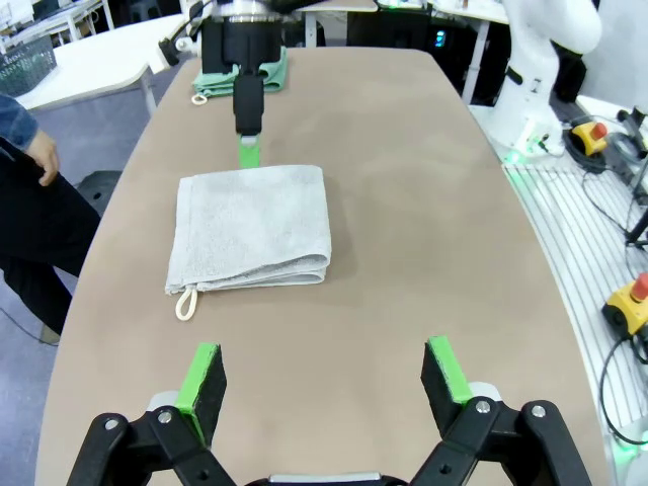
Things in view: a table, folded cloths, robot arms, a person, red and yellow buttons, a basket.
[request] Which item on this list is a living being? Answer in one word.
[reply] Person
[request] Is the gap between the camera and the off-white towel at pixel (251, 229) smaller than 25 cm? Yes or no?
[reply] No
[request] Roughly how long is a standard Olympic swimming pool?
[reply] 50 metres
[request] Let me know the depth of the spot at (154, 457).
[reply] Approx. 8.4 cm
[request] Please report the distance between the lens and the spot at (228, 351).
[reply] Approx. 34.5 cm
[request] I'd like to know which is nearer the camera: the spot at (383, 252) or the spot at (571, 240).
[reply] The spot at (383, 252)
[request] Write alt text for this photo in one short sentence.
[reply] A robot workspace with folded cloths on a brown tabletop and a person standing at the left.
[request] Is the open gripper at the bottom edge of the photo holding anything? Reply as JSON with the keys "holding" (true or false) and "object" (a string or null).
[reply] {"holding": false, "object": null}
